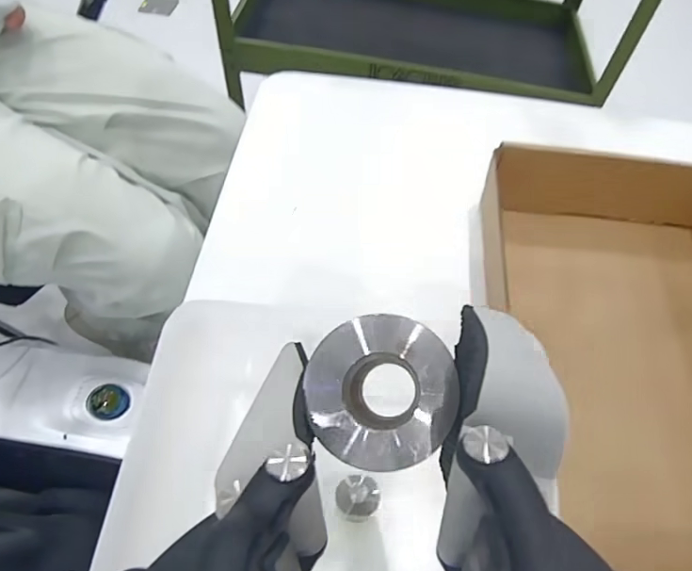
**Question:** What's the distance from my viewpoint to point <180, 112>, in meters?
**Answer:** 0.610

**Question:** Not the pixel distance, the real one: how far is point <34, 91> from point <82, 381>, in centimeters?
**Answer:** 34.0

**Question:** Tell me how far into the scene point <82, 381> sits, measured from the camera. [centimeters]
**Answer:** 57.7

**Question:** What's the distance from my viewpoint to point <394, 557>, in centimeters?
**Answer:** 25.4

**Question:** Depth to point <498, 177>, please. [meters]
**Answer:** 0.383

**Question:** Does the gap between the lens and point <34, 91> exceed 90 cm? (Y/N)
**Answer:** N

